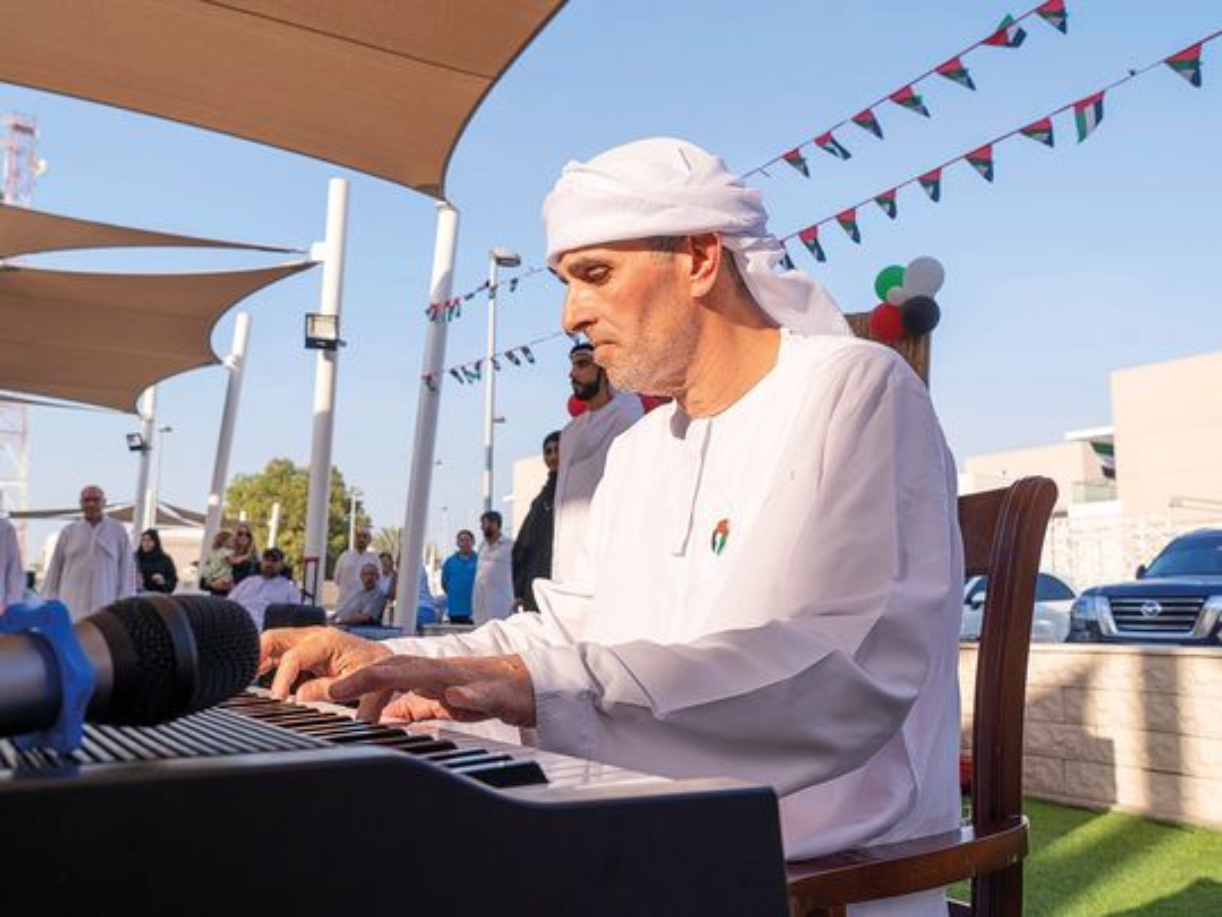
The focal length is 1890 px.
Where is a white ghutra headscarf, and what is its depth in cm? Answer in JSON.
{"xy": [684, 211], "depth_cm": 224.8}
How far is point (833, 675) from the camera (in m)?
1.831
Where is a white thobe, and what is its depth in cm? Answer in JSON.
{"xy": [772, 605], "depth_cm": 203.3}
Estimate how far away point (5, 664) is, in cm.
121.7
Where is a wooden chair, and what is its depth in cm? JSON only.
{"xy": [992, 736], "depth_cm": 216.6}
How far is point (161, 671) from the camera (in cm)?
127.5
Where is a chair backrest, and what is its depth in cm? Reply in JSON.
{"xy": [1001, 632], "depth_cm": 216.9}
